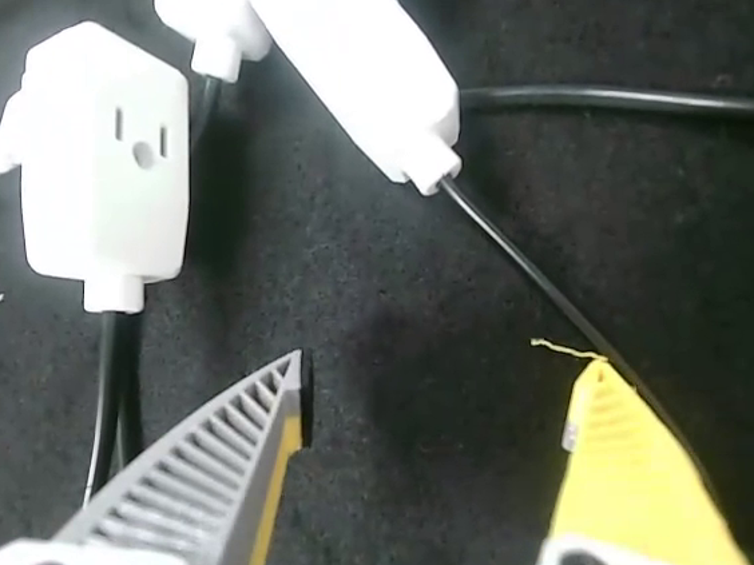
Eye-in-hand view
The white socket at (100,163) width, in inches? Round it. That'd be about 2 inches.
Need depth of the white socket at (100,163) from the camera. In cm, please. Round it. It's roughly 12 centimeters from the lens.
